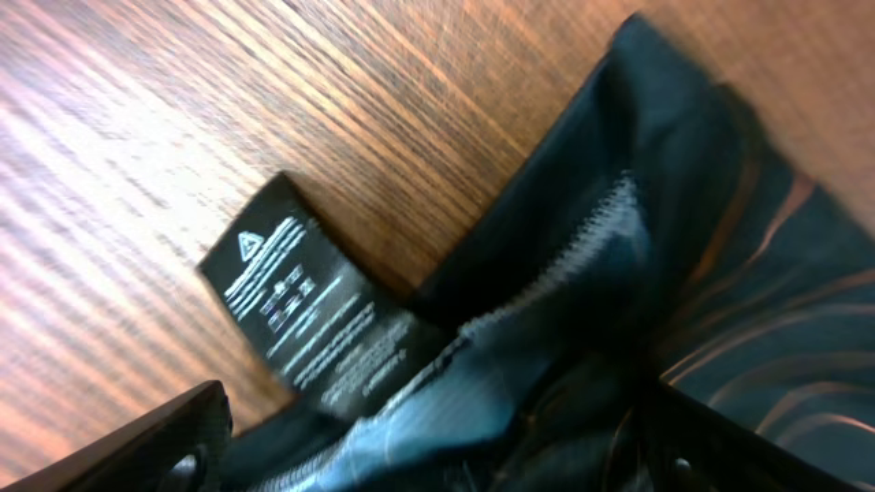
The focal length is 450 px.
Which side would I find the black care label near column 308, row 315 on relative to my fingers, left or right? left
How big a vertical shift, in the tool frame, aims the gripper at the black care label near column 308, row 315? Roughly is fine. up 15 mm
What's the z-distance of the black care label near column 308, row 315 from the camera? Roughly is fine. 98 mm
